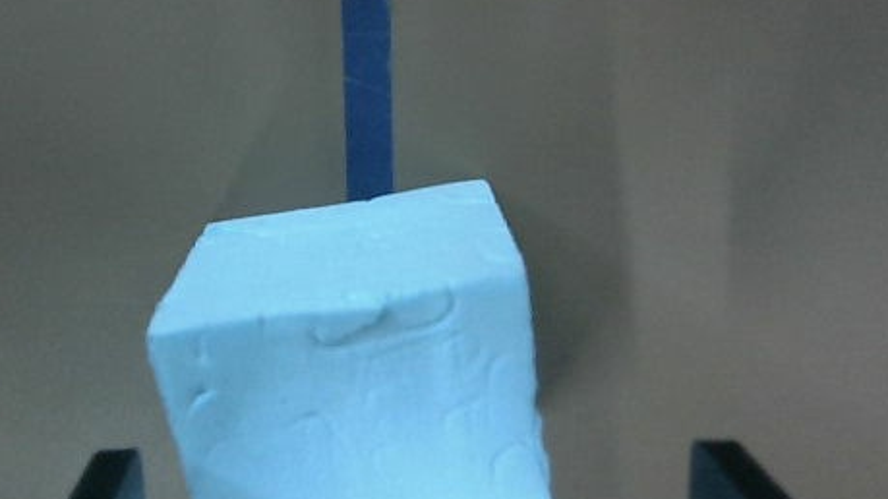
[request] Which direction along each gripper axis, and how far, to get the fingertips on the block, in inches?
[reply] left by 0.5, up by 1.1 and back by 0.8
